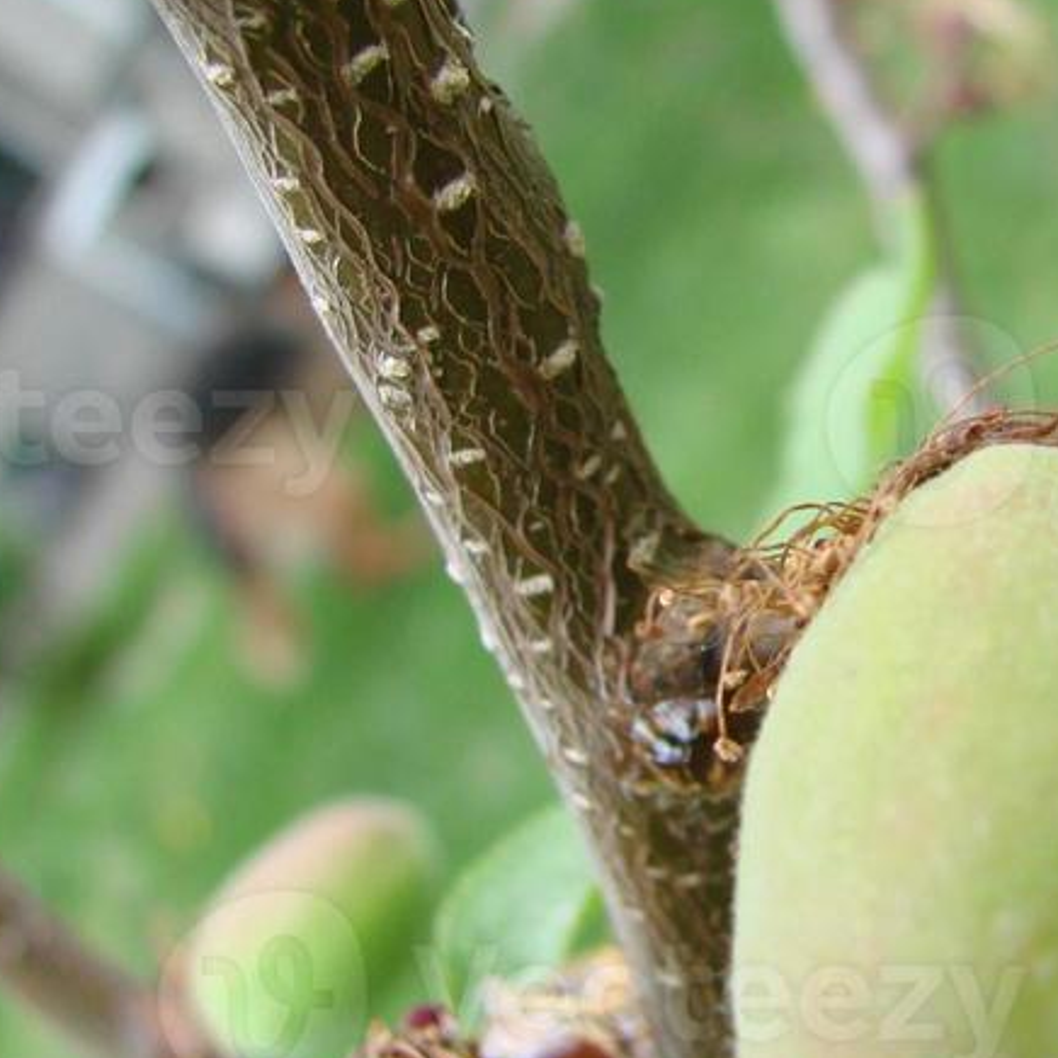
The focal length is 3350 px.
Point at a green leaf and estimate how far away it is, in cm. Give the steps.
Location: (862, 377)
Opposite edges: (782, 513), (925, 202)
Size in the image = √((925 - 782)² + (513 - 202)²) = 342 px
True size ≈ 1.5 cm
Distance = focal length · true size / size in the image = 3350 · 1.5 / 342 = 14.7 cm
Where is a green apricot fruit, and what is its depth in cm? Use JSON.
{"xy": [1025, 928], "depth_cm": 10.1}
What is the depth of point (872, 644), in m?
0.107
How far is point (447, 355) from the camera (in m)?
0.110
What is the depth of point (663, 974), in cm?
11.9
